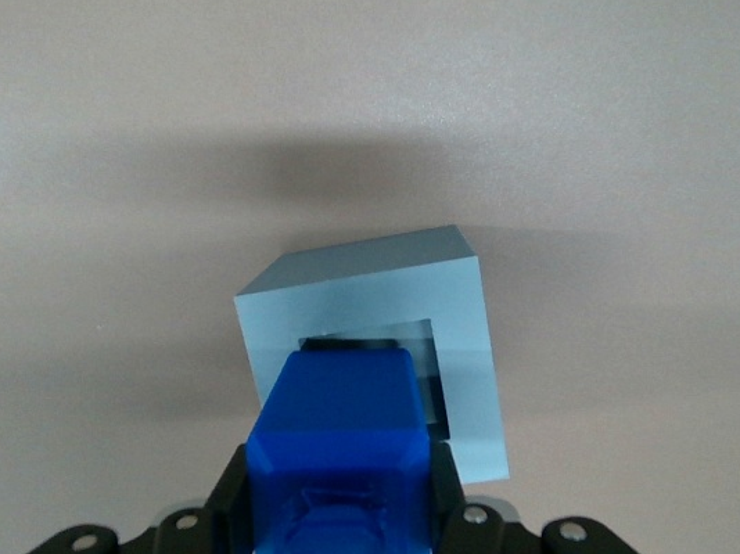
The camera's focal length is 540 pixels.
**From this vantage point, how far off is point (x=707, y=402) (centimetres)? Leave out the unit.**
27.9

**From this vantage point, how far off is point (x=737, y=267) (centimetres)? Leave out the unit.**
26.4

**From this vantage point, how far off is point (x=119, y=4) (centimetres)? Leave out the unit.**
25.4

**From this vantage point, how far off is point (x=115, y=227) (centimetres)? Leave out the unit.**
27.7

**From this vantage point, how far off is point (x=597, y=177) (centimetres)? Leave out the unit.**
25.8

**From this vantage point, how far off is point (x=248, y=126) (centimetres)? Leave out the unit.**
26.3

